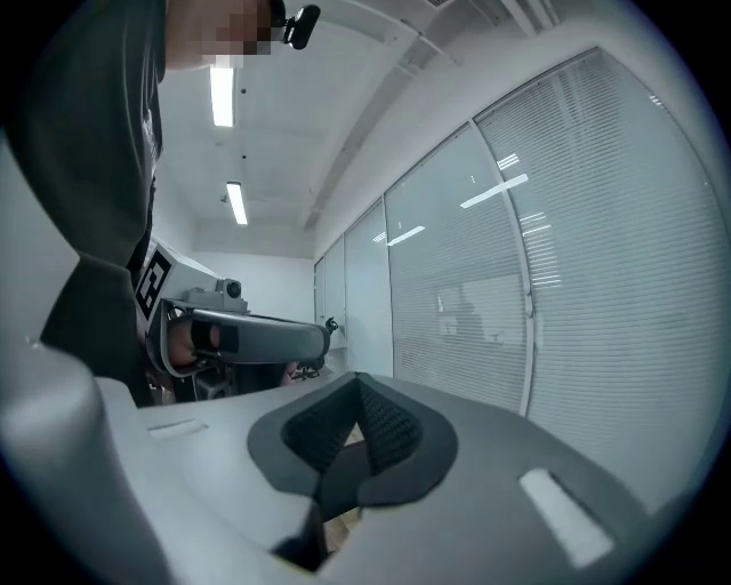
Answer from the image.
1. Is the spot at (466, 176) out past 40 cm from the camera? Yes or no?
yes
2. How much distance separates the camera from the spot at (448, 357)?
109.3 cm
3. Which lies at the greater depth: the spot at (295, 155) or the spot at (426, 193)?
the spot at (295, 155)
4. Check if the spot at (434, 367) is closer to camera than the spot at (273, 314). Yes or no?
yes
5. What's the distance from my viewpoint to the spot at (434, 214)?
119.2 cm
6. Not the pixel distance, the real one: how far is the spot at (434, 214) from the spot at (466, 176)?
35.3 cm
